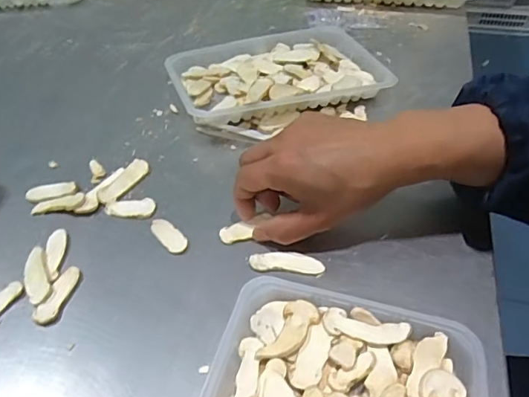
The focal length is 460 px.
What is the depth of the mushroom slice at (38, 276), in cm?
36.9
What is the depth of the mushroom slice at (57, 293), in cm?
35.8
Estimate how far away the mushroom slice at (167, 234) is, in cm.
39.4
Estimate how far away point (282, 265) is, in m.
0.367
